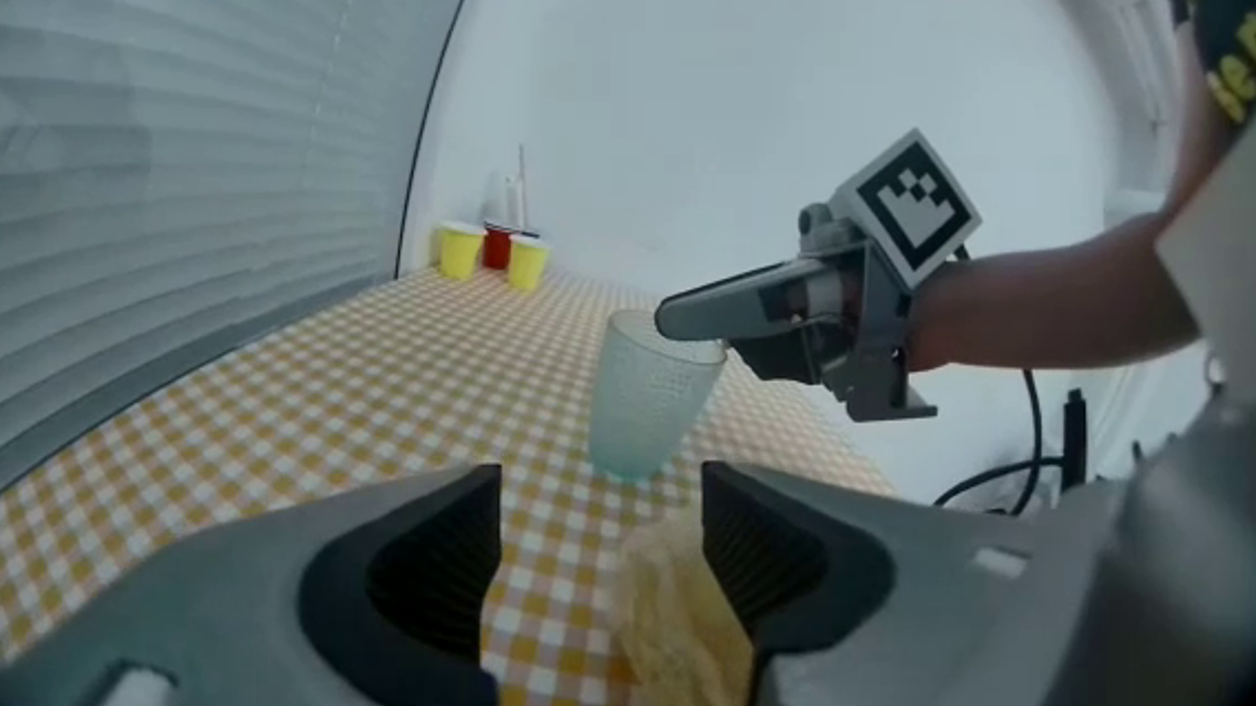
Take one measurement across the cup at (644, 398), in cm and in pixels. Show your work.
True size: about 6.6 cm
Edge pixels: (595, 382), (698, 416)
Size in pixels = sqrt((698 - 595)^2 + (416 - 382)^2) = 108 px
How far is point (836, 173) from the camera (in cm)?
69.2
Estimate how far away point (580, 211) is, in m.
0.71
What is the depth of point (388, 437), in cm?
17.9
